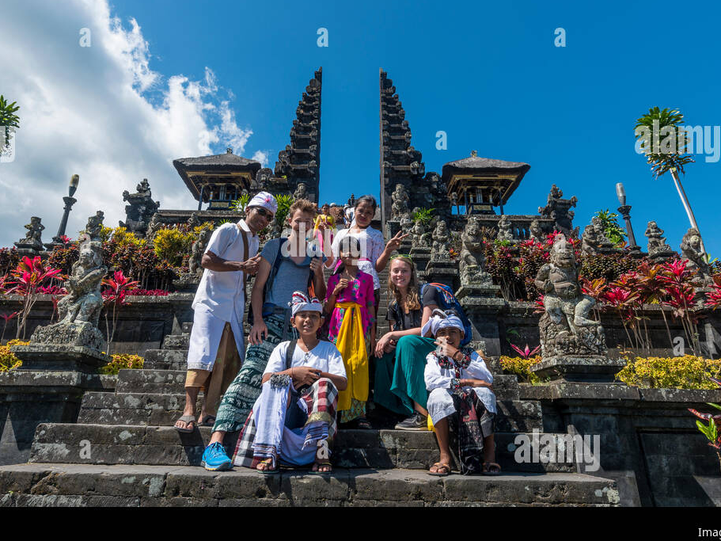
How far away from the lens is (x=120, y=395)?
12.9 feet

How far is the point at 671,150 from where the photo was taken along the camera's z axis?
2321cm

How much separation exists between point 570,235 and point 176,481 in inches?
863

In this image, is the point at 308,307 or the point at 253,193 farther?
the point at 253,193

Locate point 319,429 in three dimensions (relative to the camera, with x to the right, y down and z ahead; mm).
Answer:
(-297, 1115, 2843)

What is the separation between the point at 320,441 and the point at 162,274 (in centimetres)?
842

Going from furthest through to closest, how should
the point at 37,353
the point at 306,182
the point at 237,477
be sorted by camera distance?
1. the point at 306,182
2. the point at 37,353
3. the point at 237,477

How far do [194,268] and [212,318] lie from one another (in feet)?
12.3

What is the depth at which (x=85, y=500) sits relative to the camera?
2544 mm

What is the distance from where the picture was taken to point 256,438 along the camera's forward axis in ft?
9.31

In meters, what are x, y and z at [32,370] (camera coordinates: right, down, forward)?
(-3.37, 1.02, 3.90)

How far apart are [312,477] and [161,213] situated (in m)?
22.7

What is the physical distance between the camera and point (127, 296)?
658 cm

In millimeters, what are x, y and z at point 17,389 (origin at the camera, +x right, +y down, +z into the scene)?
(-3513, 1211, 3875)

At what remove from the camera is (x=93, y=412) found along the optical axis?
3800mm

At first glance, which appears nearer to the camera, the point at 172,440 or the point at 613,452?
the point at 172,440

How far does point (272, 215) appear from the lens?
371cm

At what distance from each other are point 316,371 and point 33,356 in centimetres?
314

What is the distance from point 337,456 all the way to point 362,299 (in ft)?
4.55

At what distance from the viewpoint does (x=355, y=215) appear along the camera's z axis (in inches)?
164

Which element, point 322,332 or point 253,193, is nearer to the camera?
point 322,332

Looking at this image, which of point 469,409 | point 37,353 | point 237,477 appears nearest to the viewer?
point 237,477

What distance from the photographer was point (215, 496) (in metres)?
2.60
